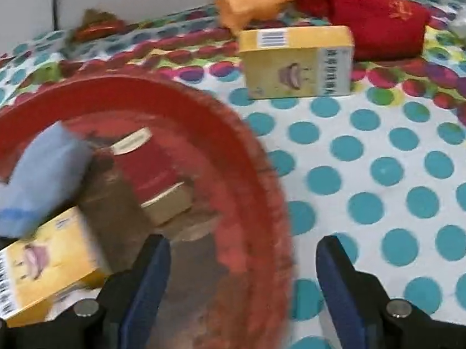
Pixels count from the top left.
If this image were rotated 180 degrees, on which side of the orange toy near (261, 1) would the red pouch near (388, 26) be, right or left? left
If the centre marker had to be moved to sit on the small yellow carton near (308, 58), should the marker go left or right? right
